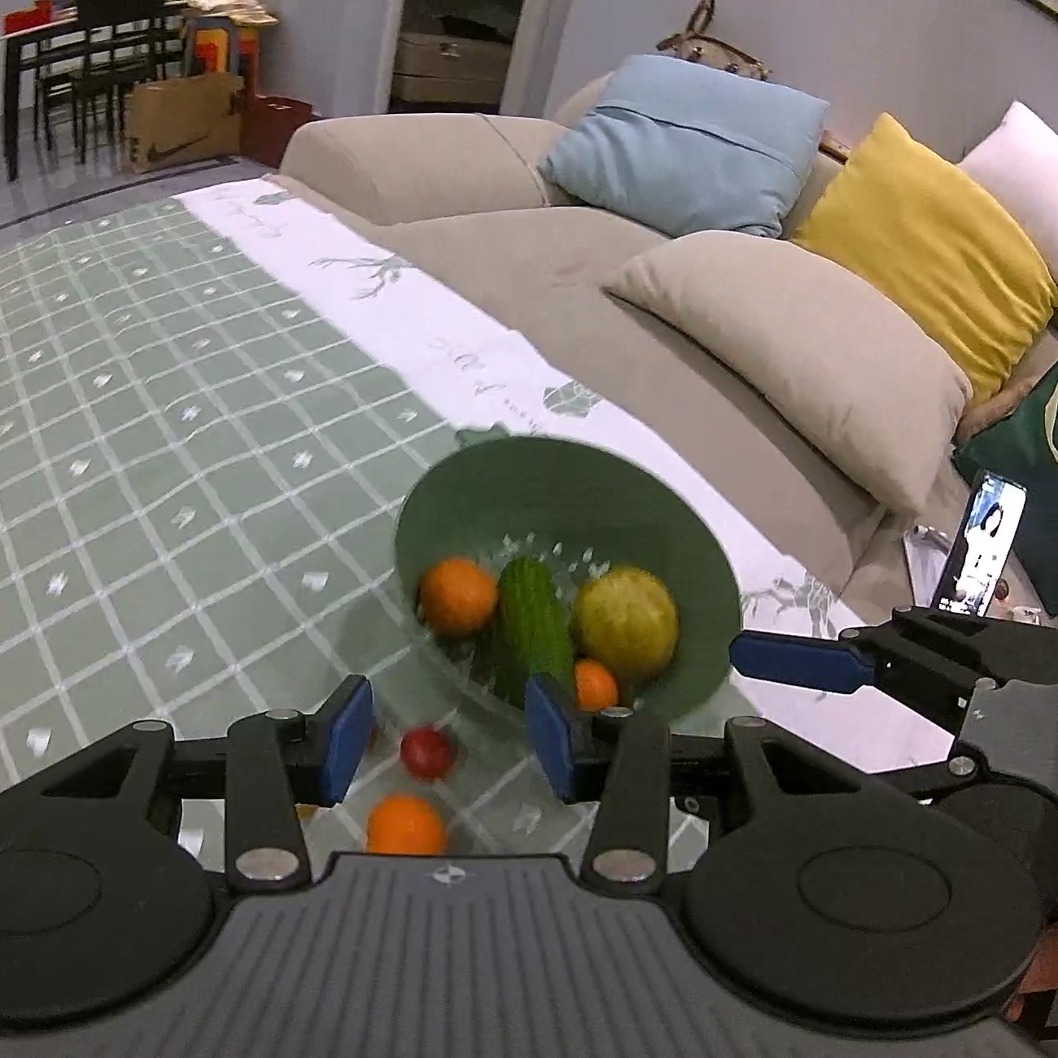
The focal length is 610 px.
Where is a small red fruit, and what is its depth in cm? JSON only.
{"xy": [426, 750], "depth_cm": 29.5}
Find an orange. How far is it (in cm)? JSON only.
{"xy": [406, 824], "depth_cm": 25.3}
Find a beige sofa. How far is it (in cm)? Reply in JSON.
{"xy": [635, 356], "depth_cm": 60.3}
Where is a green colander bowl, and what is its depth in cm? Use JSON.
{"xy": [655, 511], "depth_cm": 36.9}
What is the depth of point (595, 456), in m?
0.37
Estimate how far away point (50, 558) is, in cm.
34.4
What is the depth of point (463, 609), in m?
0.34
